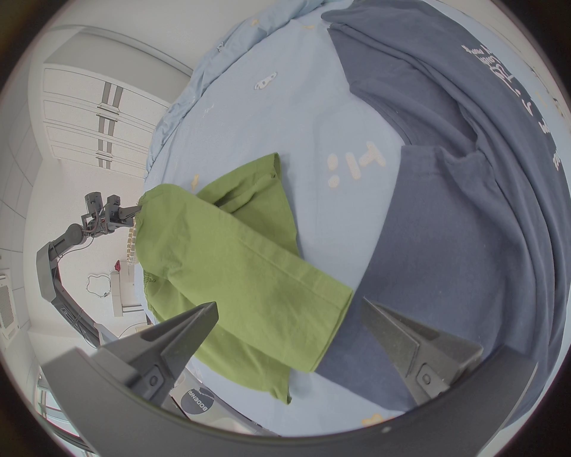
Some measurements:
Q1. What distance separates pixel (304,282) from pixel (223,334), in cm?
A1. Approximately 13.9 centimetres

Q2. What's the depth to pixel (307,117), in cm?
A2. Approximately 14.8 centimetres

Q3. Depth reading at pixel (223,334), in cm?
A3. Approximately 16.2 centimetres

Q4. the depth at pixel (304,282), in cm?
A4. Approximately 11.1 centimetres

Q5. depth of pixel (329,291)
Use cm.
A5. Approximately 10.5 centimetres

